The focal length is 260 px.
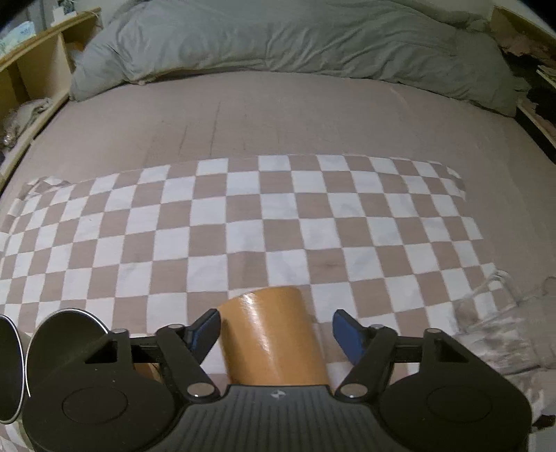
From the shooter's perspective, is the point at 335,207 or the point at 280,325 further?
the point at 335,207

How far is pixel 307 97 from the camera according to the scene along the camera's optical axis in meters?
0.576

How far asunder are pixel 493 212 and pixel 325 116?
17.39 inches

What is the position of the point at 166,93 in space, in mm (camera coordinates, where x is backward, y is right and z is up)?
(-569, -307, 441)

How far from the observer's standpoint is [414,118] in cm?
57.8

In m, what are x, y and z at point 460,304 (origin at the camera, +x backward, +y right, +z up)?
(-0.237, 0.207, -0.057)

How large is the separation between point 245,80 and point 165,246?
0.606 m

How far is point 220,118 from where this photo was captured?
0.510 m

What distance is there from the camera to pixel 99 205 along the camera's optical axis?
10.81 inches

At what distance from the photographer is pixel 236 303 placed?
0.500 feet

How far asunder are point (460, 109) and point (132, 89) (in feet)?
3.724

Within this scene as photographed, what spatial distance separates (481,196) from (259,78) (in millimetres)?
667

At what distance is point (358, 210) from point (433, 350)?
9.24 inches

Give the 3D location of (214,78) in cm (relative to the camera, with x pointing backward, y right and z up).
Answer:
(-62.3, -18.5, 51.5)

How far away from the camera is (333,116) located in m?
0.534

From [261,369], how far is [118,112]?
27.93 inches

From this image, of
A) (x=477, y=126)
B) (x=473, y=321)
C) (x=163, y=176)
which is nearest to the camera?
(x=473, y=321)

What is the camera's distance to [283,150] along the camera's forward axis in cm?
46.0

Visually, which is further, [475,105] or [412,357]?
[475,105]

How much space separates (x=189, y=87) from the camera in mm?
592

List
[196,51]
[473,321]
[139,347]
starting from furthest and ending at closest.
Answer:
1. [196,51]
2. [473,321]
3. [139,347]

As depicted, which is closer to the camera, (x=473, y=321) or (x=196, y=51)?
(x=473, y=321)

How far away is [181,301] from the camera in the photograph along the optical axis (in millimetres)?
228
